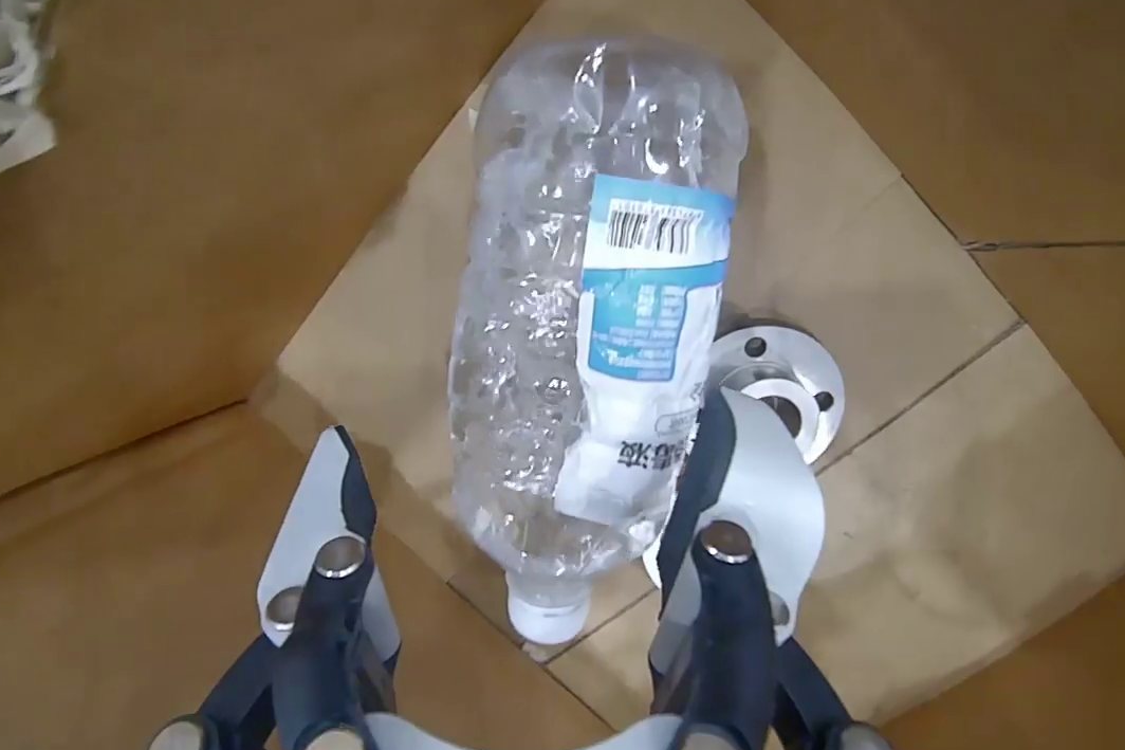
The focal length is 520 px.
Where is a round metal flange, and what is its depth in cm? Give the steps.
Pixel: (776, 364)
Edges: (727, 334), (839, 424)
Size in pixels = √((839 - 727)² + (424 - 334)²) = 144 px
Real size ≈ 4.8 cm
Depth = focal length · real size / size in pixels = 520 · 4.8 / 144 = 17.3 cm
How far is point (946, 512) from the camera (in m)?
0.182
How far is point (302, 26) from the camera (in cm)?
10.0
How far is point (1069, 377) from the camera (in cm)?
16.0
